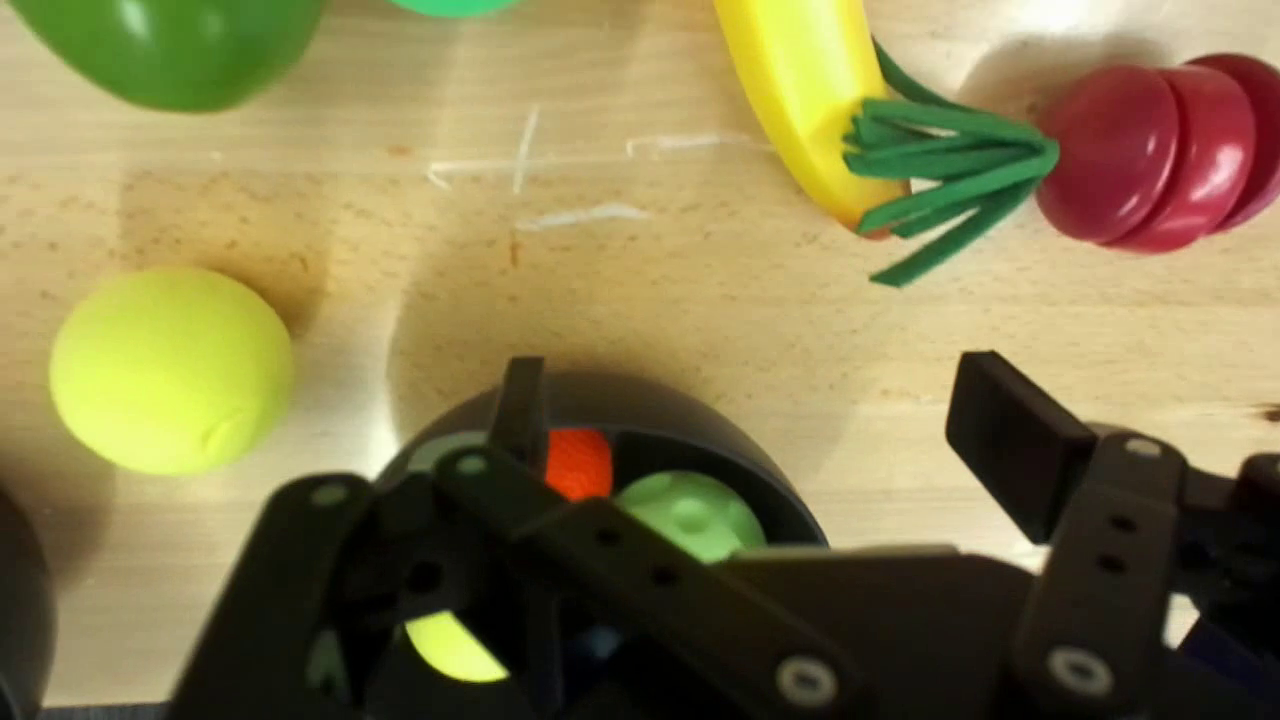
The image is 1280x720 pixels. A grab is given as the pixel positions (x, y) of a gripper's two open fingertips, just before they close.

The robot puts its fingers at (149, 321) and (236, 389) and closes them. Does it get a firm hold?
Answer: No

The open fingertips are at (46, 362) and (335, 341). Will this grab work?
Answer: Yes

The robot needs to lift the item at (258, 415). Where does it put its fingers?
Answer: [[52, 267], [314, 429]]

